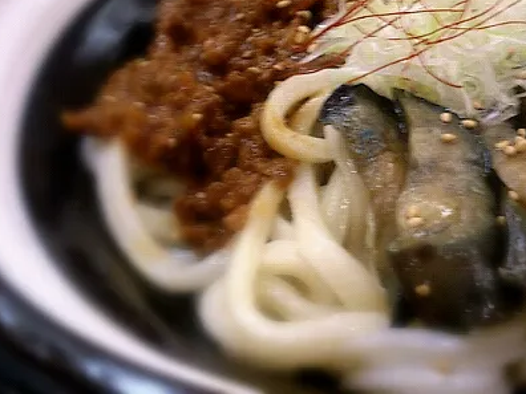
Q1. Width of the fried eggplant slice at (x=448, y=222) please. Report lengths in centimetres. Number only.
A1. 2.3

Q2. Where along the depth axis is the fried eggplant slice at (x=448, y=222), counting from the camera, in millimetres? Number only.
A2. 286

